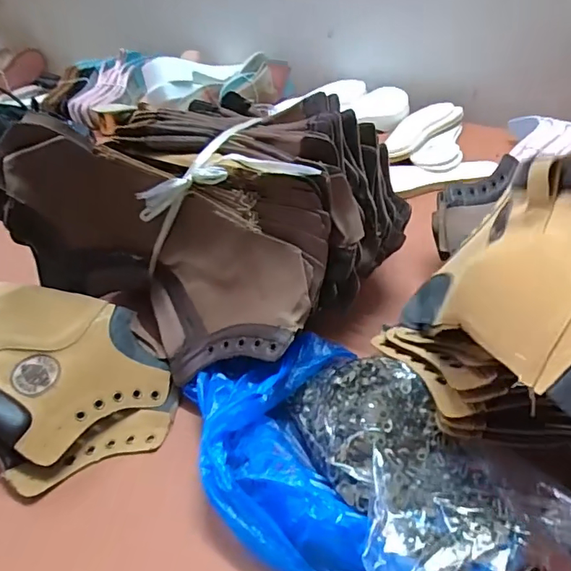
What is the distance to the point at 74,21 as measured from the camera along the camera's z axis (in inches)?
56.60

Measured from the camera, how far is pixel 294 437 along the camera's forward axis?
422 millimetres

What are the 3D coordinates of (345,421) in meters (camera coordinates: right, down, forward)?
(0.047, 0.106, 0.394)

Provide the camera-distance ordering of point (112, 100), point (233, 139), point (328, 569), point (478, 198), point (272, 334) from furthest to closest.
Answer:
1. point (112, 100)
2. point (478, 198)
3. point (233, 139)
4. point (272, 334)
5. point (328, 569)

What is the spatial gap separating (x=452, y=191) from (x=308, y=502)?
0.387 meters

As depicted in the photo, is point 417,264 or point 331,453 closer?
point 331,453

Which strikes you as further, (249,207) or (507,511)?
(249,207)

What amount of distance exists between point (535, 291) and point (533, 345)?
33 millimetres

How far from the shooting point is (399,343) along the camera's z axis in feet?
1.464

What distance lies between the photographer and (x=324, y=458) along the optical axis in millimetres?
384

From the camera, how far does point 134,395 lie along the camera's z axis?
18.06 inches

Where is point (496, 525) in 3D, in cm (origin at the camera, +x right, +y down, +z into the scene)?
(14.8, 16.8, 35.0)

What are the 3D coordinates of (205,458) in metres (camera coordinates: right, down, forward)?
(-0.058, 0.125, 0.365)

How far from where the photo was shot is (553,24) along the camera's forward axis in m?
0.828

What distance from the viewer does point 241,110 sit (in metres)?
0.609

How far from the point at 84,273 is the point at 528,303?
0.440 metres

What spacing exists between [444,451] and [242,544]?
17.0cm

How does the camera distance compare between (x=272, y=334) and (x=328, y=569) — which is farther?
(x=272, y=334)

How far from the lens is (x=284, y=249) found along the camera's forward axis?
17.12 inches

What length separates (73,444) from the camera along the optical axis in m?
0.423

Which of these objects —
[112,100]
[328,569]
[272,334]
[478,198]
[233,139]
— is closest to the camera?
[328,569]

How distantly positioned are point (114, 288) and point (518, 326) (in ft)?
1.555

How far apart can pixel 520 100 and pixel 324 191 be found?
2.129 feet
